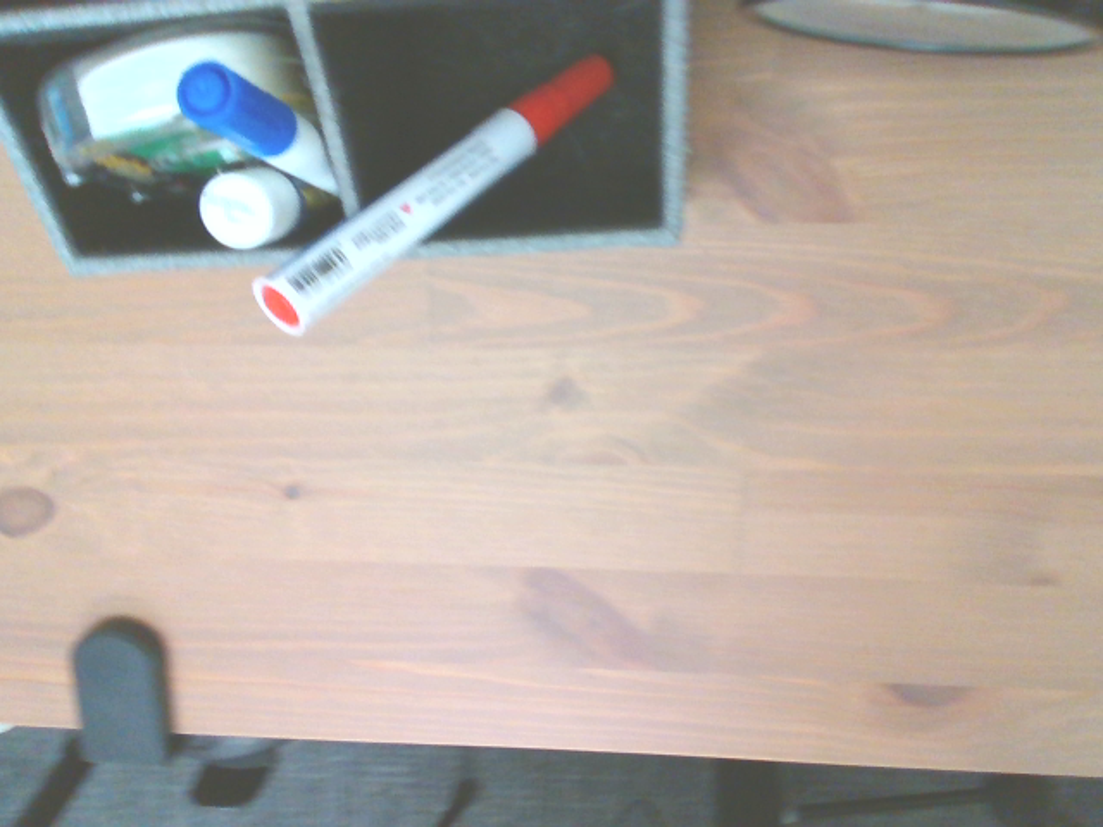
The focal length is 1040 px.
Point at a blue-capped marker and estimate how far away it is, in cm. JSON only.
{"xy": [219, 102], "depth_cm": 22.4}
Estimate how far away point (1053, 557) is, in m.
0.389
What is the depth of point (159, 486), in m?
0.417
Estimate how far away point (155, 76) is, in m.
0.261
